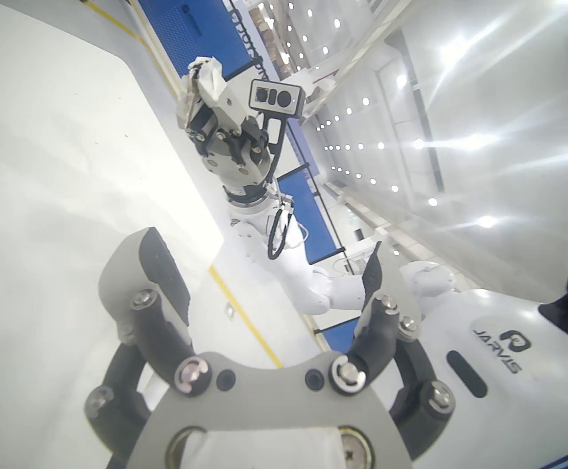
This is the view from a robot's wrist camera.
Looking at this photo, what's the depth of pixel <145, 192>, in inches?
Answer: 17.4 inches.
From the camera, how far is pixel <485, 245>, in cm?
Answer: 355.3 centimeters.
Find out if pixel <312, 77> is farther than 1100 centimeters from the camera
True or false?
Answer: False.
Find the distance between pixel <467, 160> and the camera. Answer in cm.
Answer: 317.0 centimeters.
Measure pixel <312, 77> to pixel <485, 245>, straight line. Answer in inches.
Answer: 217.3 inches.
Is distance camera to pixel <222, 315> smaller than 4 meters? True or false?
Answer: True.
